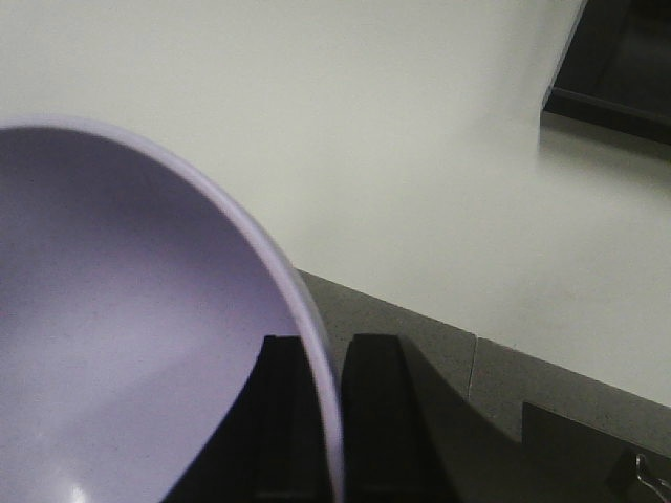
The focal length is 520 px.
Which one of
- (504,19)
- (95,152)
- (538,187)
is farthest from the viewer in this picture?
(538,187)

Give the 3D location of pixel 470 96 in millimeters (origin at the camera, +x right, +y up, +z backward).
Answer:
(154, 159, -603)

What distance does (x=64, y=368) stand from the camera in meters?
0.157

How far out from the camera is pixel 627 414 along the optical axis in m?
0.621

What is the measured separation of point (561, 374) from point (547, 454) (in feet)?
0.521

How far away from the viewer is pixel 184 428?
15.3 centimetres

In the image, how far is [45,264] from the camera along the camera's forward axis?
0.487 feet

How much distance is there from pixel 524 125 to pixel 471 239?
0.502 ft

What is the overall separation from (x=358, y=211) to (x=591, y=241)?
28.6cm

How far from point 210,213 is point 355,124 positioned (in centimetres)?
54.8

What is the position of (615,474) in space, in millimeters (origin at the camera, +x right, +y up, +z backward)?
(278, -240, -523)

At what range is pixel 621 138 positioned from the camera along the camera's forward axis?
56.7 cm

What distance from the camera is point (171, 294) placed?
15.1 centimetres

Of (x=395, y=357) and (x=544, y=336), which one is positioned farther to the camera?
(x=544, y=336)

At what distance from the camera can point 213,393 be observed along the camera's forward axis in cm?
15.2

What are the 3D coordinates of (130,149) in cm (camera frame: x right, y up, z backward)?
(-4.4, 1.8, -11.2)

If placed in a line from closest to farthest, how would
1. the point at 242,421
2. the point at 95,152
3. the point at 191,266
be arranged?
the point at 242,421 → the point at 95,152 → the point at 191,266

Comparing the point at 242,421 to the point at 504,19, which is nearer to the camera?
the point at 242,421

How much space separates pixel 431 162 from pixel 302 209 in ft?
0.626

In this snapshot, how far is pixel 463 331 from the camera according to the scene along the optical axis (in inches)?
27.85

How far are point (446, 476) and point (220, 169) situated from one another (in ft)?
2.337

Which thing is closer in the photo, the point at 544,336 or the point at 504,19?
the point at 504,19

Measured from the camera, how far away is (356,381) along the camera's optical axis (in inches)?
3.70
